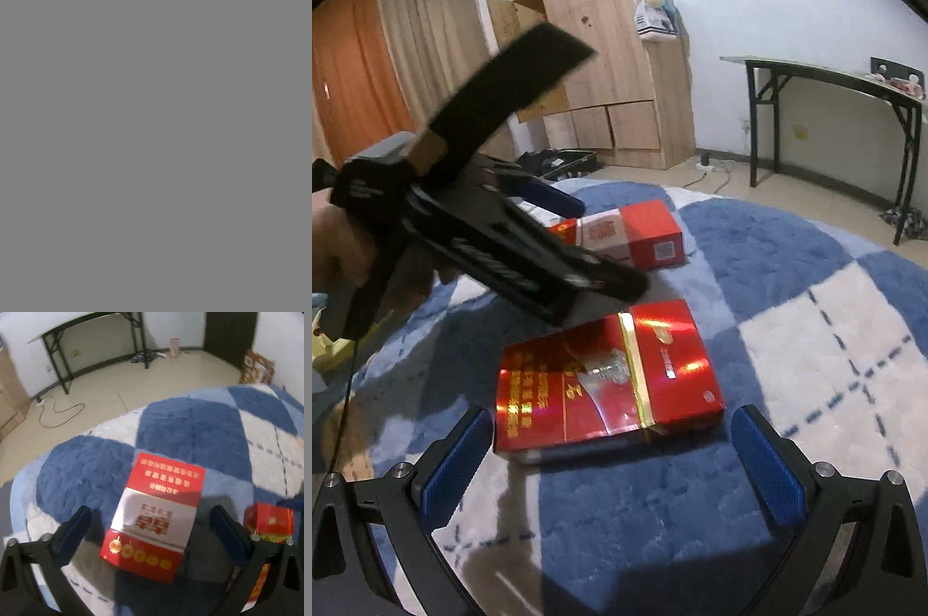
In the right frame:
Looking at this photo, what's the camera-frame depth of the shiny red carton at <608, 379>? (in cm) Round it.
11 centimetres
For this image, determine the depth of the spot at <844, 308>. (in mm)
123 millimetres
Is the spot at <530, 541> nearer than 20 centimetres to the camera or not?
yes
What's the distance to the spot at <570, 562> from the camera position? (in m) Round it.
0.07 metres
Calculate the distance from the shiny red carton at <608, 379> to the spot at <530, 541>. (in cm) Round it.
7 centimetres
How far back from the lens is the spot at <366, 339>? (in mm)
187 millimetres
